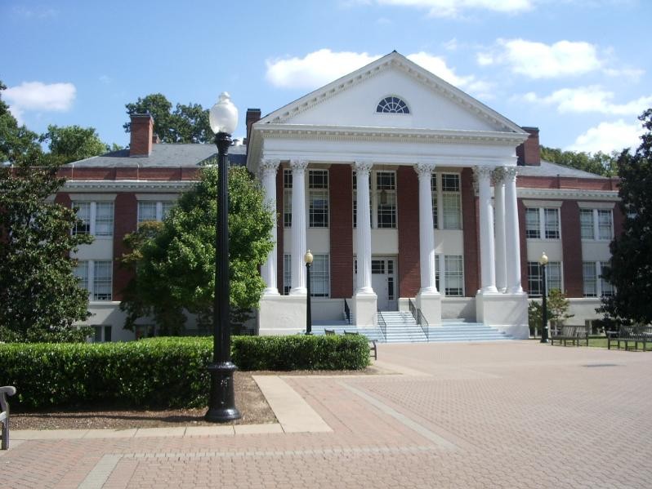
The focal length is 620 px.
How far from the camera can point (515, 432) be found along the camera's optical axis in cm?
913

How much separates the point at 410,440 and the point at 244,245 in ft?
58.6

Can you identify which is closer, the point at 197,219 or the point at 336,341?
the point at 336,341

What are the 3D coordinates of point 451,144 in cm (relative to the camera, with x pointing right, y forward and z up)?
(690, 3413, 548)

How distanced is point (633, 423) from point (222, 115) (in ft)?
27.0

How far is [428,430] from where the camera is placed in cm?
918

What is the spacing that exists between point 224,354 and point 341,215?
26.3 m

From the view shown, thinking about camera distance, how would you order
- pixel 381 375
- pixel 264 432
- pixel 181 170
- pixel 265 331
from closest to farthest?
pixel 264 432
pixel 381 375
pixel 265 331
pixel 181 170

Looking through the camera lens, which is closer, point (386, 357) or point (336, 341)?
point (336, 341)

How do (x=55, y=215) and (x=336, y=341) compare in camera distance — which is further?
(x=55, y=215)

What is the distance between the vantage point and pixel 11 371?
1012 centimetres

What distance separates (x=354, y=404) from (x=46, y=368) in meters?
5.38

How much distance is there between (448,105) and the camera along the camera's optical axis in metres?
34.4

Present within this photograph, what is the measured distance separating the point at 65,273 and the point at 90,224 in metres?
12.9

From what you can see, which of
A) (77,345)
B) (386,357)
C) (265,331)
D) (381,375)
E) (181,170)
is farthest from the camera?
(181,170)

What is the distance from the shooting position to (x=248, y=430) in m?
9.08

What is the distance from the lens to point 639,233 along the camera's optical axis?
34376 millimetres

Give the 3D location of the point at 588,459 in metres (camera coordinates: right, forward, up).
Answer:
(3.20, 7.55, -2.61)

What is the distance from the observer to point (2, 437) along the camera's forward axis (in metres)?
7.82

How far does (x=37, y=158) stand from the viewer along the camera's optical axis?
25.2 meters

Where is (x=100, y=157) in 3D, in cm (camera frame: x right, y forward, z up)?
(-1469, 4035, 568)

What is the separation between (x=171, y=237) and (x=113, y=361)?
16.2 metres

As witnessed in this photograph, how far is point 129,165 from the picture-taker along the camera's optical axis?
1527 inches
